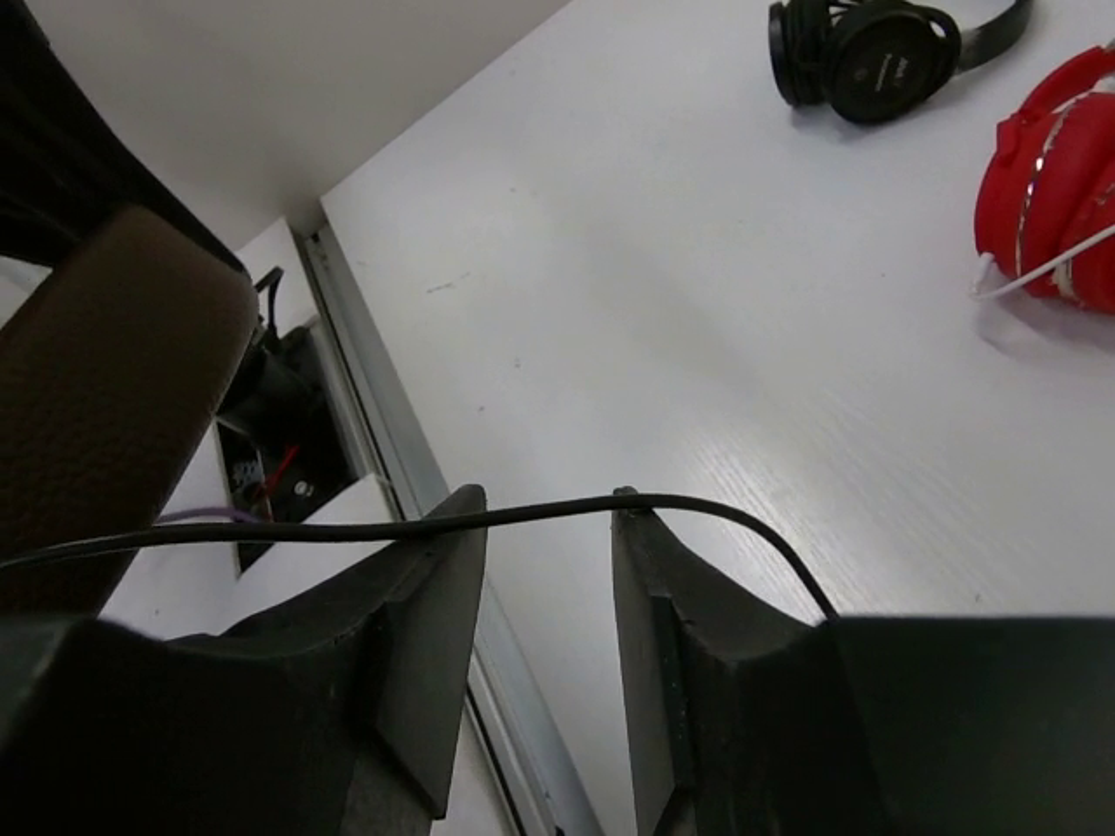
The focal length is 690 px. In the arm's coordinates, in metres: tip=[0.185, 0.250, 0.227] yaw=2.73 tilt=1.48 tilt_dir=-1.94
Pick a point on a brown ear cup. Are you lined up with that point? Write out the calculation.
Brown ear cup: pixel (122, 352)
Where the gripper would land if lowered straight down: (759, 698)
Error right in the picture ~ -0.041 m
Error up in the picture ~ 0.001 m
Picture right, in the arm's axes = (cos(yaw), sin(yaw)) = (cos(2.73), sin(2.73)) = (-0.916, 0.400)
Picture up, in the arm's axes = (-sin(yaw), cos(yaw)) = (-0.400, -0.916)
Move = error right * picture right + error up * picture up = -0.041 * (-0.916, 0.400) + 0.001 * (-0.400, -0.916) = (0.037, -0.017) m
Goal = tip + move = (0.185, 0.250) + (0.037, -0.017) = (0.222, 0.233) m
Length of the move = sqrt(0.037**2 + (-0.017)**2) = 0.041 m
Lined up (within 0.02 m)? 0.041 >= 0.02, so no
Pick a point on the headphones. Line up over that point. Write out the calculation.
Headphones: pixel (873, 60)
Where the gripper would land if lowered straight down: (759, 698)
Error right in the picture ~ 0.132 m
Error up in the picture ~ 0.342 m
Picture right, in the arm's axes = (cos(yaw), sin(yaw)) = (cos(2.73), sin(2.73)) = (-0.916, 0.400)
Picture up, in the arm's axes = (-sin(yaw), cos(yaw)) = (-0.400, -0.916)
Move = error right * picture right + error up * picture up = 0.132 * (-0.916, 0.400) + 0.342 * (-0.400, -0.916) = (-0.258, -0.260) m
Goal = tip + move = (0.185, 0.250) + (-0.258, -0.260) = (-0.073, -0.010) m
Length of the move = sqrt((-0.258)**2 + (-0.260)**2) = 0.366 m
Already lined up (within 0.02 m)? 0.366 >= 0.02, so no
